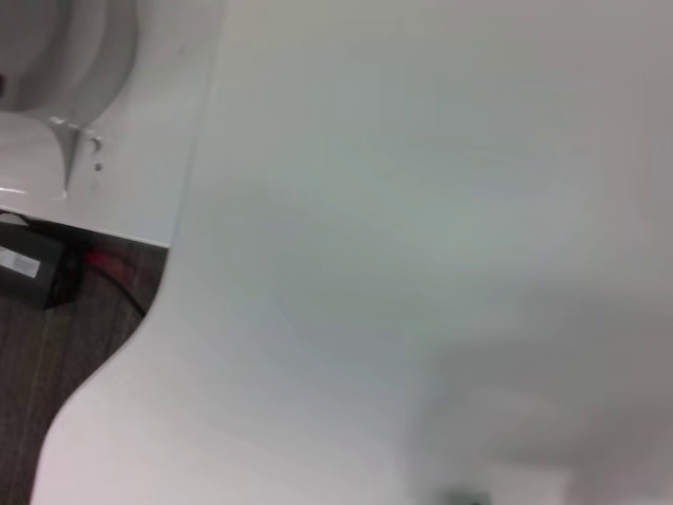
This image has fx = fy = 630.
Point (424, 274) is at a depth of 18.8cm.
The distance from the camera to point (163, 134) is 65.7cm.
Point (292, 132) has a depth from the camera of 18.6cm.
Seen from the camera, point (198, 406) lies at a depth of 19.3cm.
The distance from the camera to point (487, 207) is 18.6cm.
